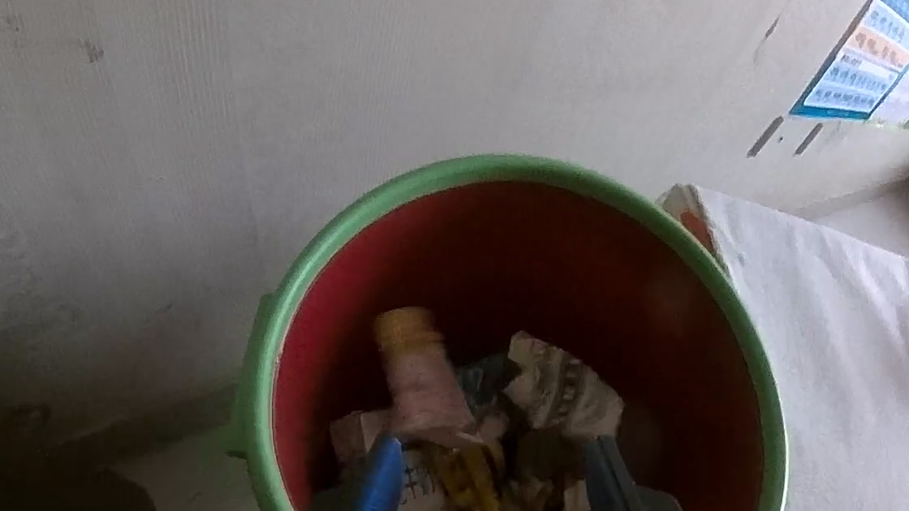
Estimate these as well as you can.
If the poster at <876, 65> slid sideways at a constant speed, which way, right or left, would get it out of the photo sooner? right
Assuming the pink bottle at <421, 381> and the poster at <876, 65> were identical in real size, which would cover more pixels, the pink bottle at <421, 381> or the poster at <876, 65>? the pink bottle
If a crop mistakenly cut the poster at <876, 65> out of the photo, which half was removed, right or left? right
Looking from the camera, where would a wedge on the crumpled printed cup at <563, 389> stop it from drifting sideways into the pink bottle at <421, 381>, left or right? left
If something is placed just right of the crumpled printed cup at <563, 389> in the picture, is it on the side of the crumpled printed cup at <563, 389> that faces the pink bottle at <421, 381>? no
